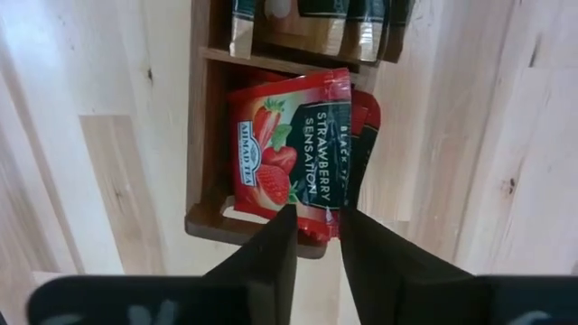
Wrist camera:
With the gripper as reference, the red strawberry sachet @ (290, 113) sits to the left.
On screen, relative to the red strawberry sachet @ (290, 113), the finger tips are lower.
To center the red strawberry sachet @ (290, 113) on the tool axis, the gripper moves 11 millimeters left and 33 millimeters up.
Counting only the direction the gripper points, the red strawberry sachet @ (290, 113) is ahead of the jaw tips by 22 millimeters.
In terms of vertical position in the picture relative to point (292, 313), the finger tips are further up.
